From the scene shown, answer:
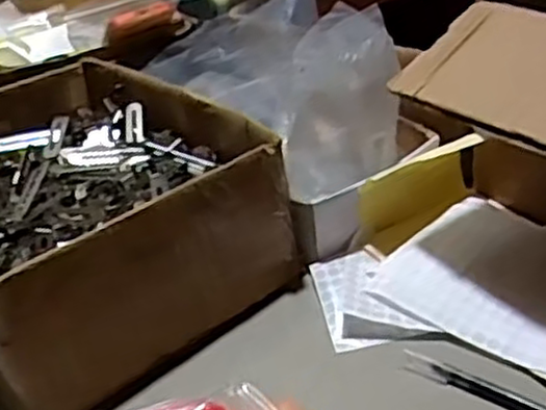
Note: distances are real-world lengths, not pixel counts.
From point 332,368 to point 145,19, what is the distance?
1.442 feet

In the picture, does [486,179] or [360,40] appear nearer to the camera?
[360,40]

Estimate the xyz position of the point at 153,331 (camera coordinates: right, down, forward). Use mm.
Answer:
(-85, 90, 555)

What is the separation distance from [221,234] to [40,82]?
29.7cm

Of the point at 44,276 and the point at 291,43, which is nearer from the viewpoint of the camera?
the point at 44,276

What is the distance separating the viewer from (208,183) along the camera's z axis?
558 millimetres

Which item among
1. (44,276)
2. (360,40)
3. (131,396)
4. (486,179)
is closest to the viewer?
(44,276)

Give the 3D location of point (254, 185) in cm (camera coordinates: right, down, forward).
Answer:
(-1.4, -1.4, 58.2)

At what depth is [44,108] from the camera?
0.773 m

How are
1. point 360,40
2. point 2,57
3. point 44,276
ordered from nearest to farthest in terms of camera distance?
point 44,276 → point 360,40 → point 2,57

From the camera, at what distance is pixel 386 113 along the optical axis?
0.637m

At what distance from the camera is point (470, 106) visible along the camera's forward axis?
1.748 feet

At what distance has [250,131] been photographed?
0.626 metres

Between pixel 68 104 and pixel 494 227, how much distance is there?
0.428 metres

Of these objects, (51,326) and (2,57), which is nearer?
(51,326)

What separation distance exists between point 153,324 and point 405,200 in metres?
0.247

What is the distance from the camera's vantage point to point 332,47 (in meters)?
0.632

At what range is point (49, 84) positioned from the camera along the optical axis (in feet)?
2.530

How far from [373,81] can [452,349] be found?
0.722ft

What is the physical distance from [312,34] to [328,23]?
18 mm

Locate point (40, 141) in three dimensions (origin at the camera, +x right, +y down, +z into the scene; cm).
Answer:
(-22.0, -6.0, 75.5)

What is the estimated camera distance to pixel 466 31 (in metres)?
0.579

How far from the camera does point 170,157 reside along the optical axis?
673mm
